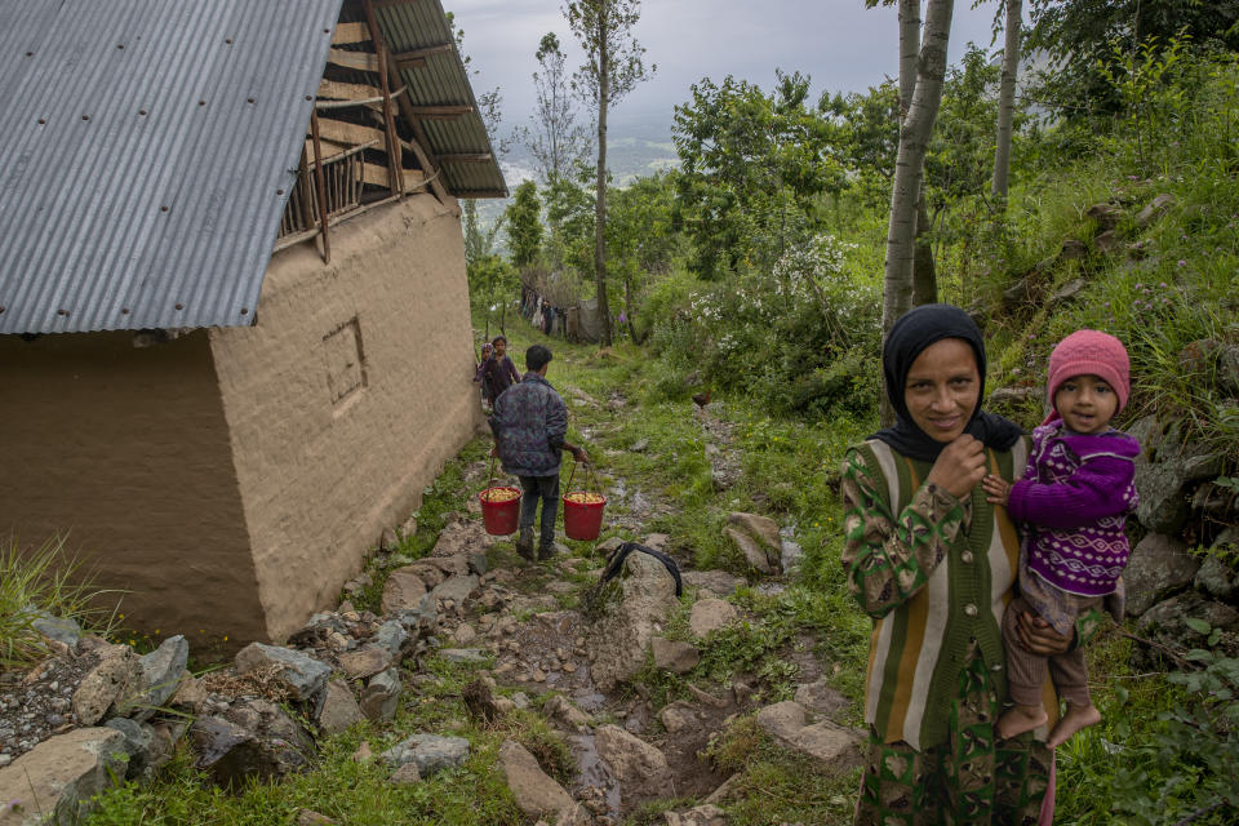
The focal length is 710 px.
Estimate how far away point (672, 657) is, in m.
4.58
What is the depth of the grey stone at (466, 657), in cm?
487.1
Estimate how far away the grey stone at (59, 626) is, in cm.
343.4
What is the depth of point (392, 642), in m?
4.71
